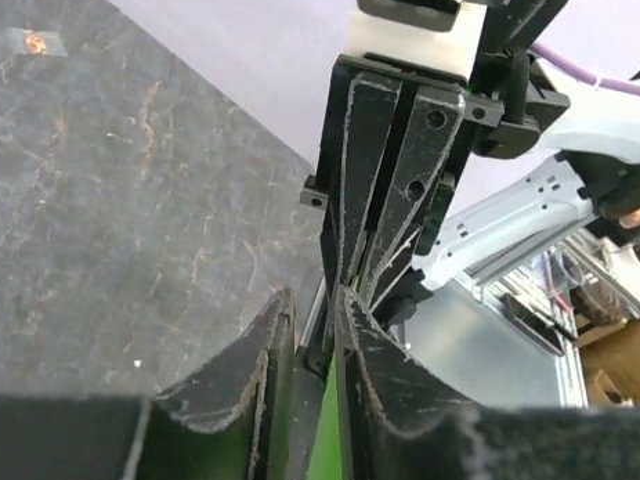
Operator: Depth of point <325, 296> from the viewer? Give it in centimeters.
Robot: around 72.1 cm
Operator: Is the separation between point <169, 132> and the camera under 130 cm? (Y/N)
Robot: Y
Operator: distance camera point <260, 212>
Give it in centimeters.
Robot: around 73.5 cm
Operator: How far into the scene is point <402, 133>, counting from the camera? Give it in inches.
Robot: around 9.7 in
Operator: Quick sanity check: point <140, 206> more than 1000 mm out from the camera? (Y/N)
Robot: N
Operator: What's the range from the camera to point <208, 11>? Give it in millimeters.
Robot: around 798 mm
